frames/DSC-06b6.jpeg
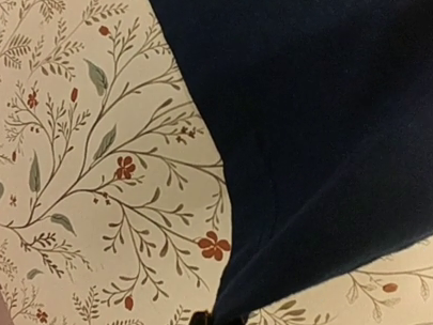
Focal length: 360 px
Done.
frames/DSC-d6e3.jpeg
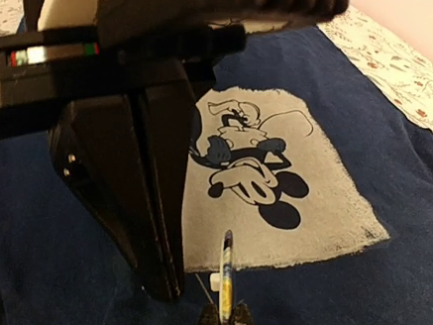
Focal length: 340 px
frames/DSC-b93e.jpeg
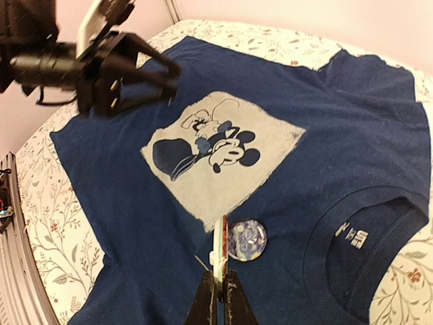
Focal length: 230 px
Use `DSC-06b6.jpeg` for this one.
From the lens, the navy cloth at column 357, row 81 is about 7.0 in away.
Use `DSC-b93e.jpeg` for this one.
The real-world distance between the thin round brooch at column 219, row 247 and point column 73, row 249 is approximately 11.0 in.
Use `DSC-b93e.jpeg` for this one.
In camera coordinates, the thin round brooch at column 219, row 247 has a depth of 3.7 in.
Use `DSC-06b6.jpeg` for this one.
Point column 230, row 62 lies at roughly 8.0 in from the camera.
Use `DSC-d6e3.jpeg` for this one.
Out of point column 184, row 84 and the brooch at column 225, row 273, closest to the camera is the brooch at column 225, row 273.
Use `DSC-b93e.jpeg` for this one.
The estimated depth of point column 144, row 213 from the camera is 10.7 in.
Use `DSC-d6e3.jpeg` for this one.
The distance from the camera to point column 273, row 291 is 6.9 in.
